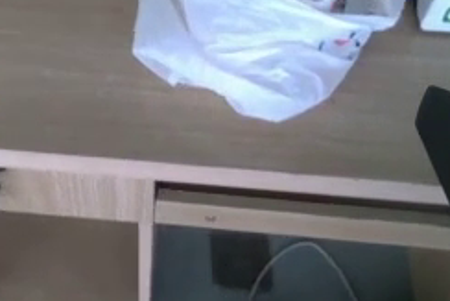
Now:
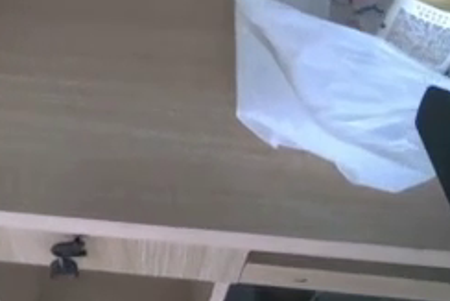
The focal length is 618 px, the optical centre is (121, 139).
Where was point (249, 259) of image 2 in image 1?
[158, 193]
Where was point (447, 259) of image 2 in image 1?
[329, 186]
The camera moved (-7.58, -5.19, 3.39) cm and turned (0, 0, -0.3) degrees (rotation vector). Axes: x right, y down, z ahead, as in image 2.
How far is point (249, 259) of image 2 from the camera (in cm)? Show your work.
Same point in image 1: (158, 193)
Lens distortion: small
Corrected for the turn = (158, 193) rotated by (0, 0, 0.3) degrees = (158, 193)
Shift in x = 158 - 249 = -91 px
Pixels from centre = 158 - 121 = 37 px
Depth = (focal length · move right - pixels from centre · move ahead) / shift = (618 · (-7.58) - 37 · 3.39) / (-91) = (-4684.44 - 125.43) / (-91) = -4809.87 / (-91) = 52.9 cm
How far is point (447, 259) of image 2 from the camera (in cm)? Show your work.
Same point in image 1: (329, 186)
Lens distortion: small
Corrected for the turn = (329, 186) rotated by (0, 0, 0.3) degrees = (329, 187)
Shift in x = 329 - 447 = -118 px
Pixels from centre = 329 - 121 = 208 px
Depth = (focal length · move right - pixels from centre · move ahead) / shift = (618 · (-7.58) - 208 · 3.39) / (-118) = (-4684.44 - 705.12) / (-118) = -5389.56 / (-118) = 45.7 cm
